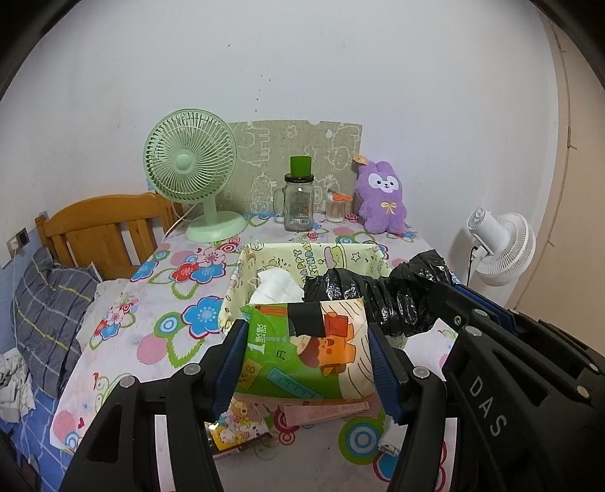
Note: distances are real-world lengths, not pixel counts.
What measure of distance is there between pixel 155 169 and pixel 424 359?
0.60m

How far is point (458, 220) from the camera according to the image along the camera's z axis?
2.462 feet

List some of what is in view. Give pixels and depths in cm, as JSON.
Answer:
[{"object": "green fan", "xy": [191, 167], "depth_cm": 40.1}]

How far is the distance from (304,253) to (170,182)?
337 mm

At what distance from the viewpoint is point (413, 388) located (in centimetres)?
6.6

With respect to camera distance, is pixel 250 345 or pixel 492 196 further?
pixel 492 196

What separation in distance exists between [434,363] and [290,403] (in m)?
0.26

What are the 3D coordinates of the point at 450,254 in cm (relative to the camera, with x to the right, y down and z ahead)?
(60.0, -4.1, 83.1)

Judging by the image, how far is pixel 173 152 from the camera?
37.6 centimetres

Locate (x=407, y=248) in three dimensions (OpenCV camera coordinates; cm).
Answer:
(24.9, -3.8, 53.0)

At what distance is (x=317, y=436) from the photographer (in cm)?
19.4

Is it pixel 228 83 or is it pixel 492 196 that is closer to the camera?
pixel 228 83

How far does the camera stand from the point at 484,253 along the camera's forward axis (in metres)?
0.64

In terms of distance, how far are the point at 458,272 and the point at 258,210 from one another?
0.88m

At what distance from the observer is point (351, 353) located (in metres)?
0.10

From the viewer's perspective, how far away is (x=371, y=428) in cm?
19.8

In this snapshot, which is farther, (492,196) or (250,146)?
(492,196)

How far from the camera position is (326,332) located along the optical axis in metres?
0.11
